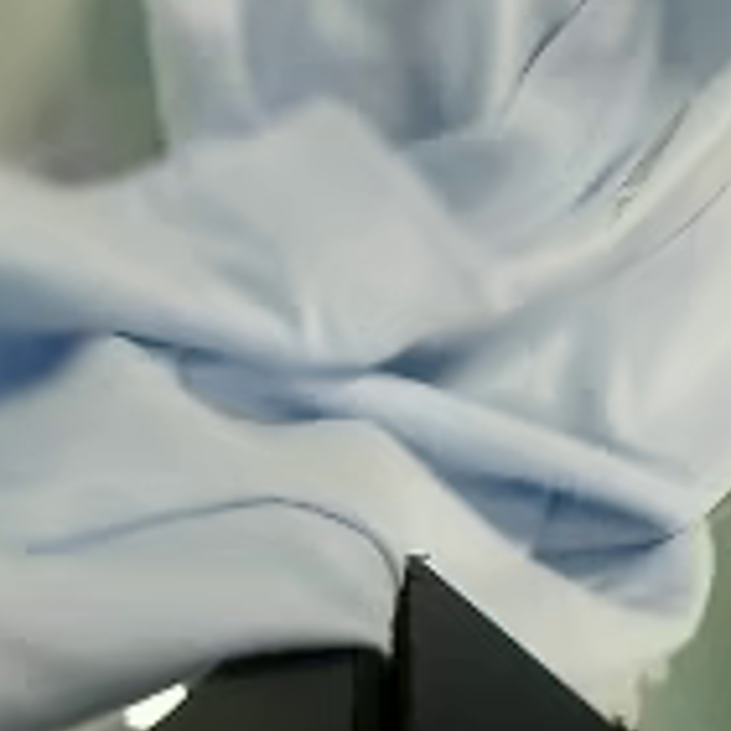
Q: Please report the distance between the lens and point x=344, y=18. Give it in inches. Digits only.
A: 11.7
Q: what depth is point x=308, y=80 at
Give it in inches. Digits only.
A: 11.6
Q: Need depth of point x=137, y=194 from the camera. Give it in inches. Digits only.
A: 10.5
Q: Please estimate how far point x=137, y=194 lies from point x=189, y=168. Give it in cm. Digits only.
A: 1.5
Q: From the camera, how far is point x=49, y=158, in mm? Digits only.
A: 253
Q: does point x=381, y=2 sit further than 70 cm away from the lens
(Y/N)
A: N
